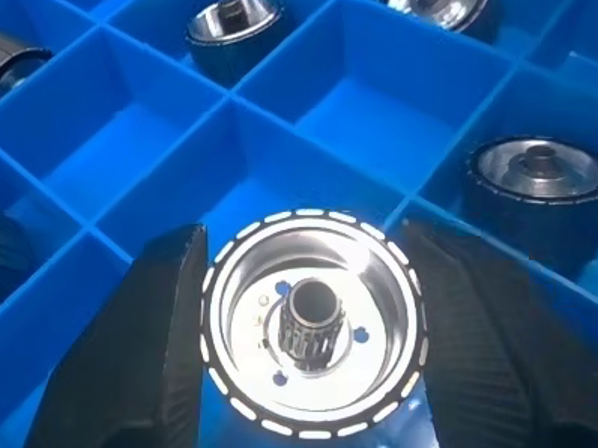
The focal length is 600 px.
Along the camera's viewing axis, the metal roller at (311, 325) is 9 centimeters out.
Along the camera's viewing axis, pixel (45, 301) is 14 centimeters out.
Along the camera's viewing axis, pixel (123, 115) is 20 centimeters out.
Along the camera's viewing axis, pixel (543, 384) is 7 centimeters out.
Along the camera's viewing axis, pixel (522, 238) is 15 centimeters out.
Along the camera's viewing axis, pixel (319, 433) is 9 centimeters out.
